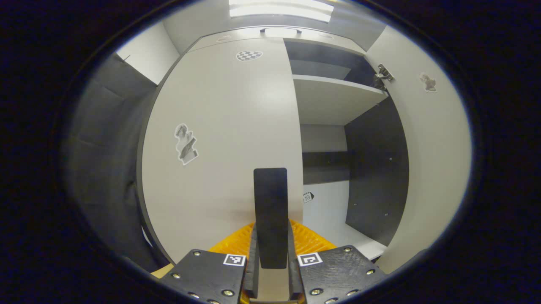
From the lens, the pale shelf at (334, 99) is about 27.6cm away.
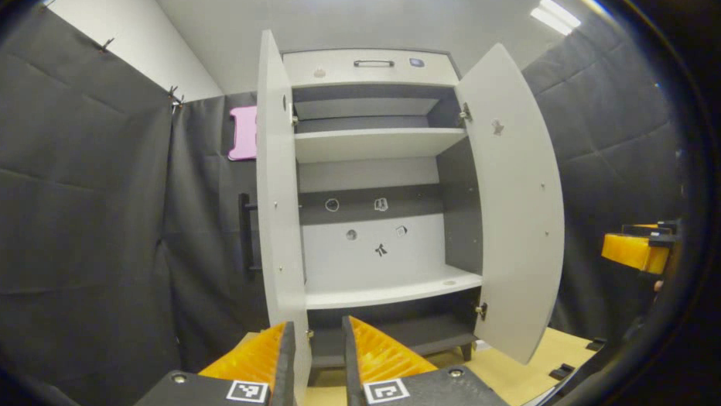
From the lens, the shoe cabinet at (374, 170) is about 88.0cm away.
